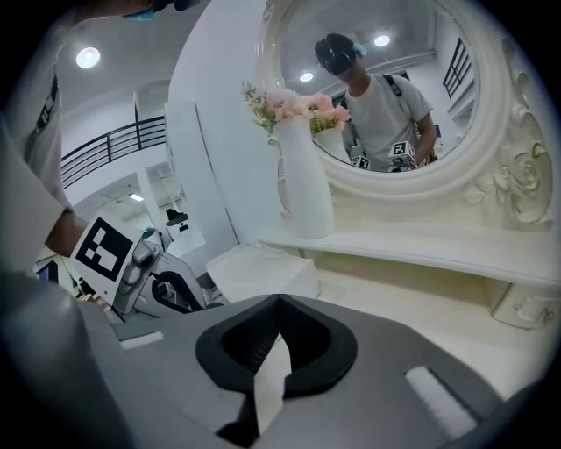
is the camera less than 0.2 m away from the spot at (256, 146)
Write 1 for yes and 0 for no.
0
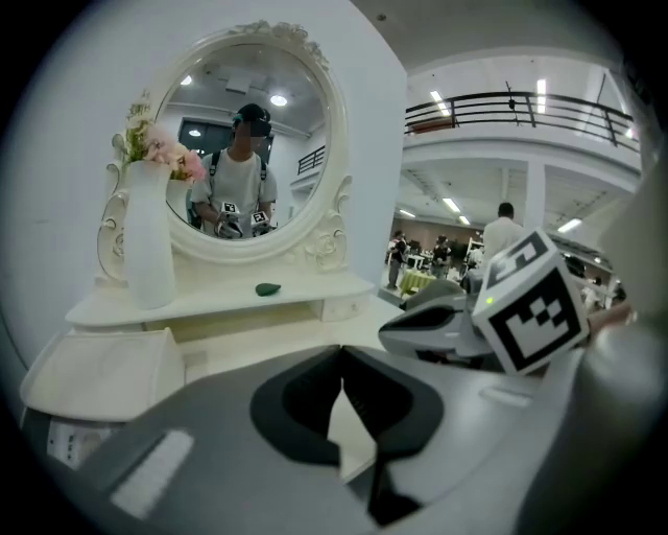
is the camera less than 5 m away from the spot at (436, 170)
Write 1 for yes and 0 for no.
1
